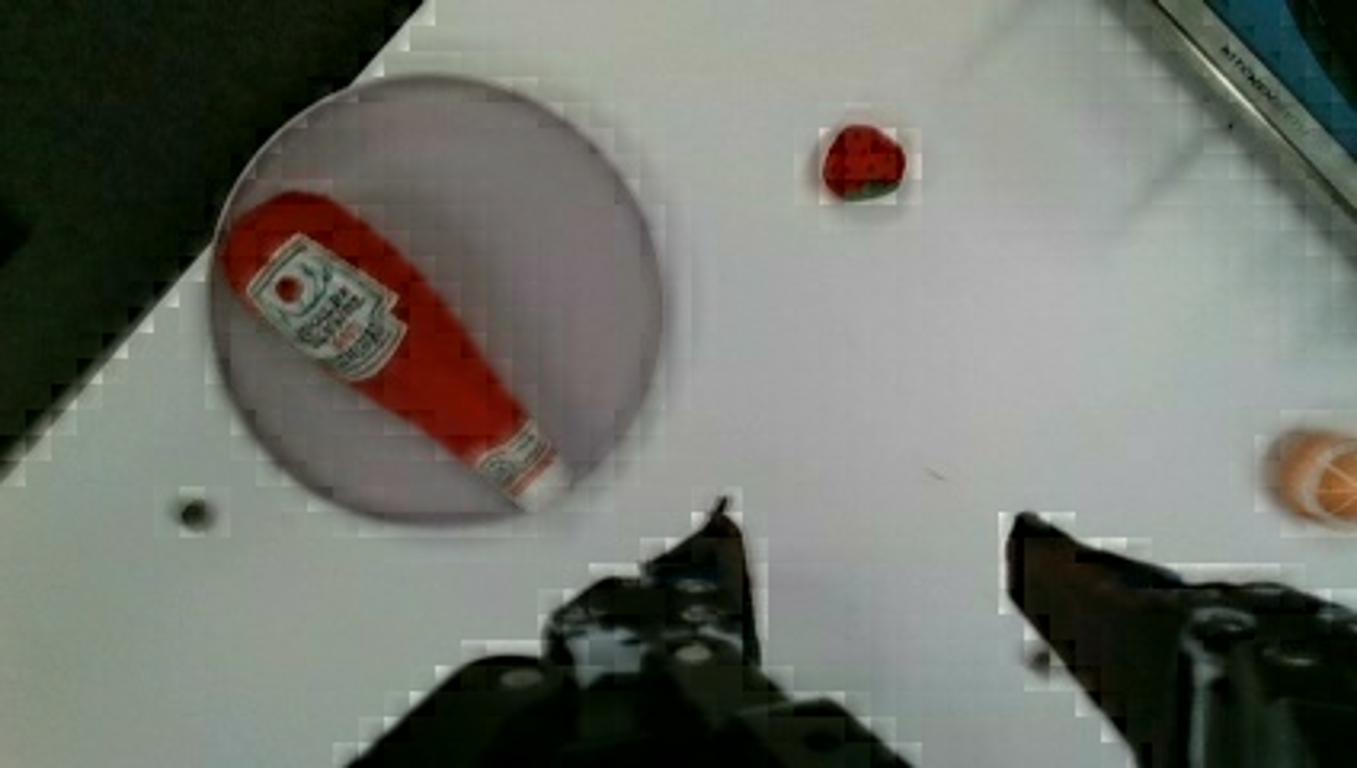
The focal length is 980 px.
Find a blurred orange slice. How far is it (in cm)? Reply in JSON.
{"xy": [1316, 475], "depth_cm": 56.4}
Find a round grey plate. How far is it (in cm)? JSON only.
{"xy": [593, 241], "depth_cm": 53.3}
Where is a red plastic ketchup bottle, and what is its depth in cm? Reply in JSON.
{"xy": [385, 344], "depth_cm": 48.7}
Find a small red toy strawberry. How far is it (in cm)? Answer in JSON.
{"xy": [862, 161], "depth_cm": 55.2}
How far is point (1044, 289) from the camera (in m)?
0.562
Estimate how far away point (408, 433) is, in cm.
53.3
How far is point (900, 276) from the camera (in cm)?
56.0
